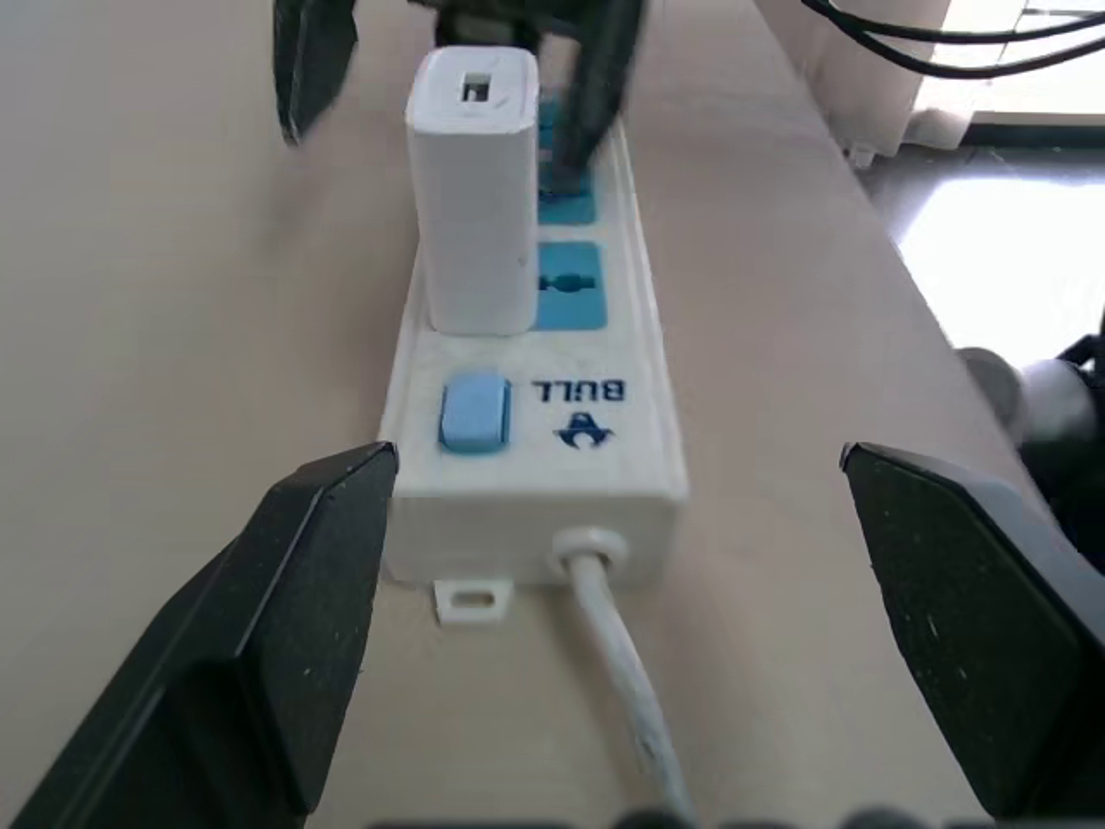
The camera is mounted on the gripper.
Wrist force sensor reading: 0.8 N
To pick up the blue switch at (470, 411), how wide is it across? (Unit: meters) -> 0.013 m
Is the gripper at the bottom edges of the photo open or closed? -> The gripper is open.
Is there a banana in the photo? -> No, there isn't.
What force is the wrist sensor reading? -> The wrist force sensor reads 0.8 N.
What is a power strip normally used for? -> It is used to supply electricity to several plugged-in devices from one wall outlet.
